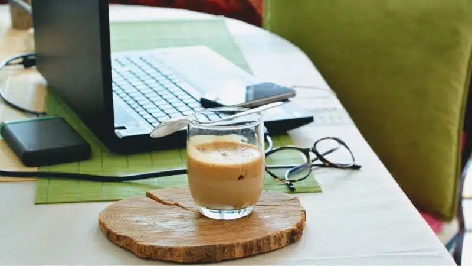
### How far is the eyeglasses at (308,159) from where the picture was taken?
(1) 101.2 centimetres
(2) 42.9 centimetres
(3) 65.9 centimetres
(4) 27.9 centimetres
1

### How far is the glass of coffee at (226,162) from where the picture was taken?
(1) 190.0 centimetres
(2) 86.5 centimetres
2

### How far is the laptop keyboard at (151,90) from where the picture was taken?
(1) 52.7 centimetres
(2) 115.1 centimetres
2

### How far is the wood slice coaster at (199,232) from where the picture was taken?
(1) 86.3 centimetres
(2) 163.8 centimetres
1

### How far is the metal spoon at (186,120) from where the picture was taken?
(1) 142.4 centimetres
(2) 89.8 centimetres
2

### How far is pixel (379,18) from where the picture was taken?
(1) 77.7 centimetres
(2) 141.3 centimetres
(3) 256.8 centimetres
2

